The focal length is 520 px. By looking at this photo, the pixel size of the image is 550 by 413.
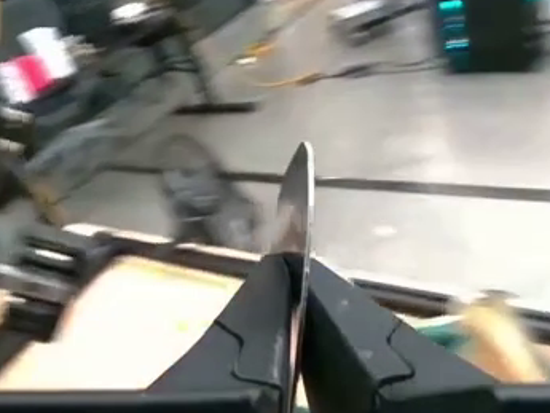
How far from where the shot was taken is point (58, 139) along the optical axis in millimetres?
3699

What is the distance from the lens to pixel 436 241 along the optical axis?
188.1 cm

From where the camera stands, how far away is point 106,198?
300.3 cm

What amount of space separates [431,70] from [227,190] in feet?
5.230

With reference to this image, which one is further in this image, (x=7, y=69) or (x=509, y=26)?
(x=509, y=26)

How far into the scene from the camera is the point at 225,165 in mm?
2876

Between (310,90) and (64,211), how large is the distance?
5.607ft

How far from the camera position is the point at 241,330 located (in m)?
0.072

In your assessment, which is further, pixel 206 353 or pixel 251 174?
pixel 251 174

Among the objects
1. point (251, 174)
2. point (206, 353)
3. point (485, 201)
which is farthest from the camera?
point (251, 174)

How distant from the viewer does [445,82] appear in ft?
9.196

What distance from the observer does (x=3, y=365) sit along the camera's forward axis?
63.5cm

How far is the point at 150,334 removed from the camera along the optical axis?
61.2 centimetres

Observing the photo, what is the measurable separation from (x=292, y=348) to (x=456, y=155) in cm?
232.0

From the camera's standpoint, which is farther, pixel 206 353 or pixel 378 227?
pixel 378 227

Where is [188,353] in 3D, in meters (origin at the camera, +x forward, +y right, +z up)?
(0.066, -0.011, -0.019)

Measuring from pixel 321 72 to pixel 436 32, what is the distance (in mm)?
920

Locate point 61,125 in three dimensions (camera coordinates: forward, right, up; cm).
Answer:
(366.6, -156.0, 59.3)

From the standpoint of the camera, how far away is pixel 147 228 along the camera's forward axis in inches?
100.36

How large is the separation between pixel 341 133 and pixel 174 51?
2.285 m

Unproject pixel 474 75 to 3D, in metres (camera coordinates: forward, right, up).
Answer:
(2.761, 1.054, 0.695)

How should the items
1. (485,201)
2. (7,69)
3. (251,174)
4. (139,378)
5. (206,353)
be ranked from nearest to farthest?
(206,353)
(139,378)
(485,201)
(7,69)
(251,174)

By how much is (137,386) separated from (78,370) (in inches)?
3.70
